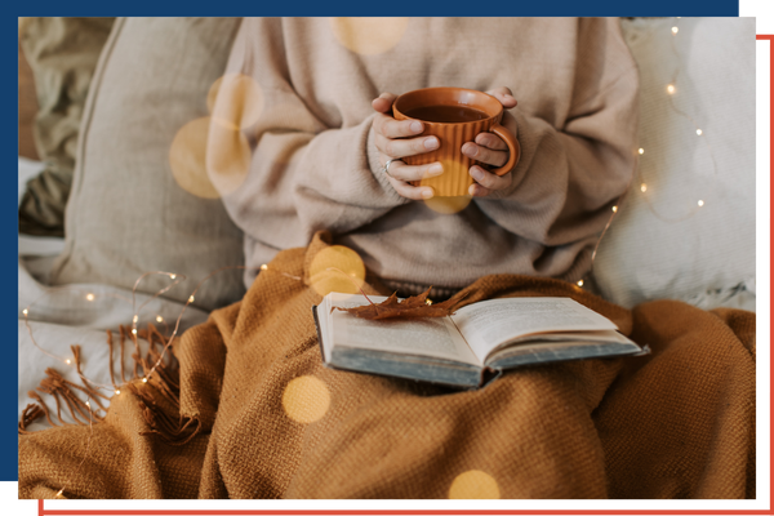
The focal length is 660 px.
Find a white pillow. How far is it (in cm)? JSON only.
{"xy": [686, 169], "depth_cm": 80.5}
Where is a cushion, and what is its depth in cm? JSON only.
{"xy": [141, 173], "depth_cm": 85.1}
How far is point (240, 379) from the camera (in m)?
0.67
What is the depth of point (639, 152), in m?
0.82
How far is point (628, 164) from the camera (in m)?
0.81
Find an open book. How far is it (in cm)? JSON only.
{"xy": [465, 339], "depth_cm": 58.2}
